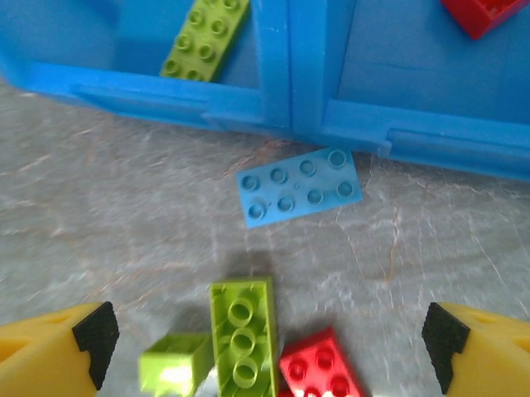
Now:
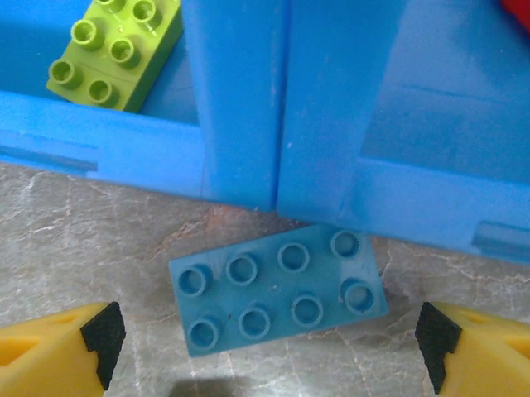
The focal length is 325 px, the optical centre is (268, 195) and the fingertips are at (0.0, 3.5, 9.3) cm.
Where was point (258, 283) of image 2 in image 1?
[286, 183]
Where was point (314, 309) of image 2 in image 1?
[318, 196]
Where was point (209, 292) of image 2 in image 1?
[259, 188]
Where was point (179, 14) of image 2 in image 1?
[237, 27]
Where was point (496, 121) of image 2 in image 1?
[442, 85]
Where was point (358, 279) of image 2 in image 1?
[344, 179]
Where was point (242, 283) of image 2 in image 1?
[277, 182]
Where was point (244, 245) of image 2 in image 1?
[278, 162]
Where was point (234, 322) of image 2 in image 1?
[273, 204]
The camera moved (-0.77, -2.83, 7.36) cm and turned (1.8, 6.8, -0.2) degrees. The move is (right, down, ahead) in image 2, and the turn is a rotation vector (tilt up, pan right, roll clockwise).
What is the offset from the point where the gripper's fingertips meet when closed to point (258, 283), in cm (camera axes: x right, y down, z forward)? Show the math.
Same point in image 1: (286, 183)
Lens distortion: small
Without the rotation = (286, 183) rotated by (-1.8, -6.8, 0.2) degrees = (247, 193)
Disparity in y = 193 - 283 = -90 px
Pixels from centre = 193 - 195 = -2 px
Depth = (focal length · move down - pixels from centre · move ahead) / disparity = (325 · (-2.83) - (-2) · 7.36) / (-90) = (-919.75 - (-14.72)) / (-90) = -905.03 / (-90) = 10.1 cm
Right of the camera = (x - centre x) · depth / focal length = (258 - 268) · 10.1 / 325 = -0.3 cm
Down from the camera = (y - centre y) · depth / focal length = (283 - 195) · 10.1 / 325 = 2.7 cm
From the fingertips = (right, down, depth) - fingertips = (-0.3, 2.7, 10.1) - (0.0, 3.5, 9.3) = (-0.3, -0.8, 0.8) cm
Would closing now pinch that exact spot? maybe
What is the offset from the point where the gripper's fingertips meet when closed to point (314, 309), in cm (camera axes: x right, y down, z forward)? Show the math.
Same point in image 1: (318, 196)
Lens distortion: small
Without the rotation = (318, 196) rotated by (-1.8, -6.8, 0.2) degrees = (279, 206)
Disparity in y = 206 - 309 = -103 px
Pixels from centre = 206 - 195 = 11 px
Depth = (focal length · move down - pixels from centre · move ahead) / disparity = (325 · (-2.83) - 11 · 7.36) / (-103) = (-919.75 - 80.96) / (-103) = -1000.71 / (-103) = 9.7 cm
Right of the camera = (x - centre x) · depth / focal length = (314 - 268) · 9.7 / 325 = 1.4 cm
Down from the camera = (y - centre y) · depth / focal length = (309 - 195) · 9.7 / 325 = 3.4 cm
From the fingertips = (right, down, depth) - fingertips = (1.4, 3.4, 9.7) - (0.0, 3.5, 9.3) = (1.4, -0.1, 0.4) cm
Would closing now pinch that exact spot? yes
